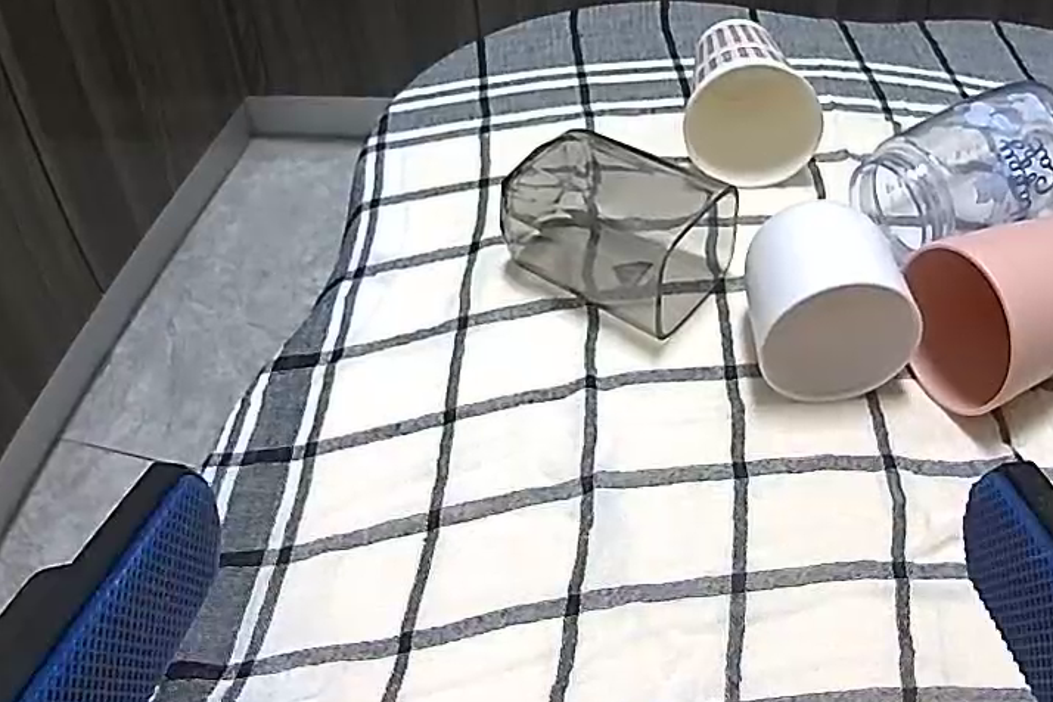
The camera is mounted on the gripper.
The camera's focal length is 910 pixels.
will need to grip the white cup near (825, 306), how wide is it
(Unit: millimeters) Something like 65 mm.
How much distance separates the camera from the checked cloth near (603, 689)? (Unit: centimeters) Close to 27.9 cm.
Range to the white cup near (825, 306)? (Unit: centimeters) About 34.3 cm.
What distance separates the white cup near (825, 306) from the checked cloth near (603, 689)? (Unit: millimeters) The distance is about 165 mm.
